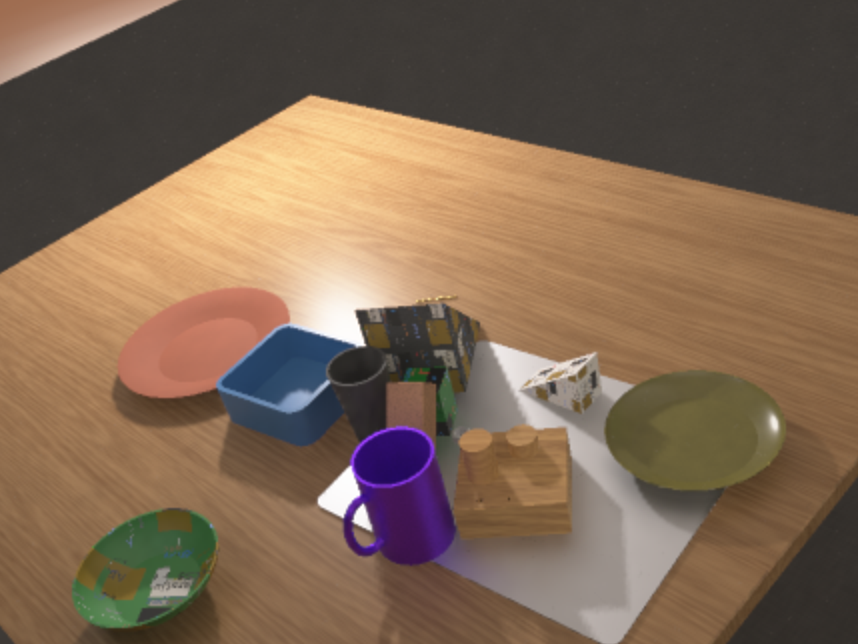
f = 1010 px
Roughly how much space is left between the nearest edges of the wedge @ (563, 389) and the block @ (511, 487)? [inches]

2.7 inches

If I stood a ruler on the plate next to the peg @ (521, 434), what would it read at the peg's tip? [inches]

0.8 inches

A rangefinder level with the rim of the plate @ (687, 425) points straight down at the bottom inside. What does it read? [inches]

0.7 inches

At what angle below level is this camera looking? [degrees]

35 degrees

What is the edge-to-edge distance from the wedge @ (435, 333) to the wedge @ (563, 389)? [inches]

2.5 inches

